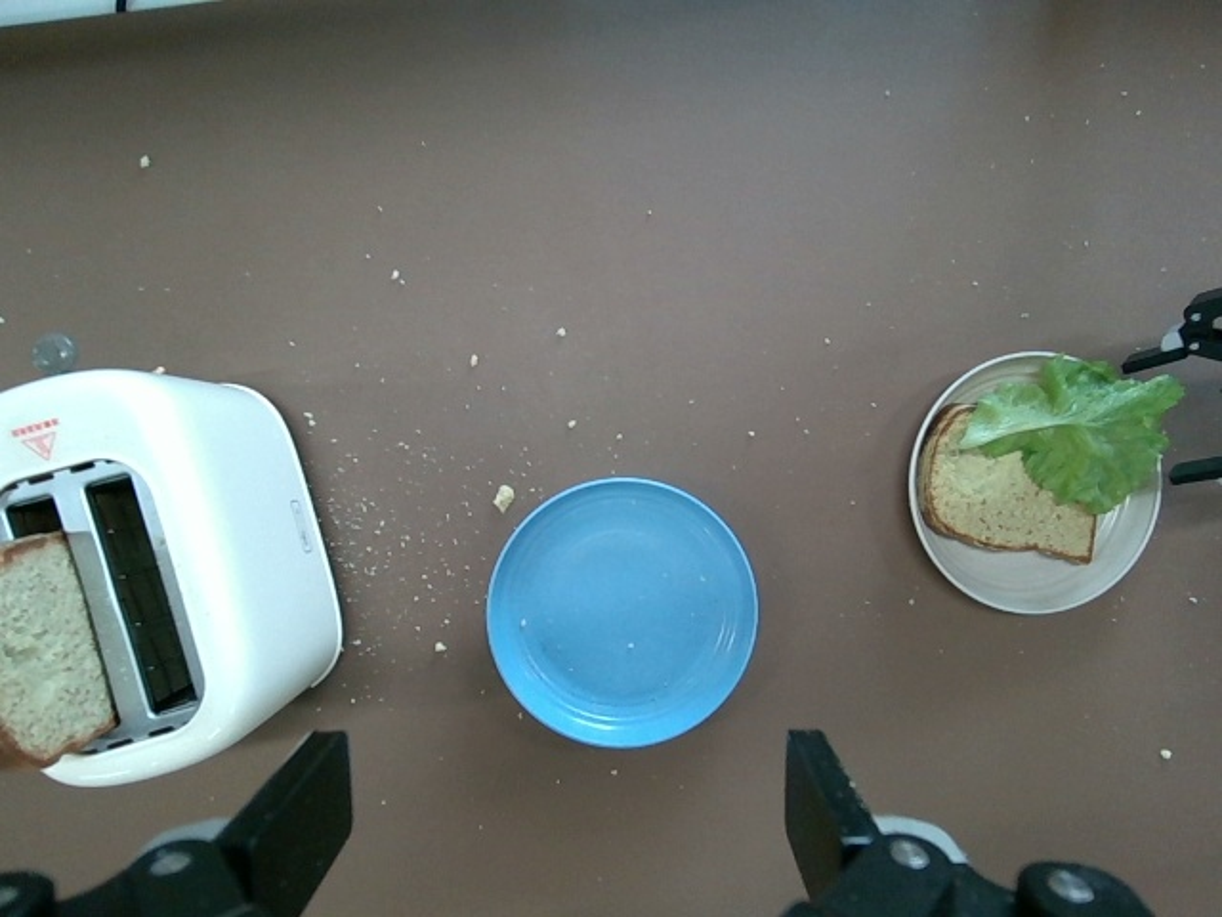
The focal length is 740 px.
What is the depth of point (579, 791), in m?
0.56
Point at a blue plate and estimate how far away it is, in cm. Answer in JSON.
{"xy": [621, 593], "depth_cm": 55.7}
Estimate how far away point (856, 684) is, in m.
0.57
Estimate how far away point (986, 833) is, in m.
0.58
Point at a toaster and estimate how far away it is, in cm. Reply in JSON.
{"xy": [167, 476], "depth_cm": 38.9}
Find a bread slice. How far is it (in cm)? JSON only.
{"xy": [58, 707], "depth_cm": 35.8}
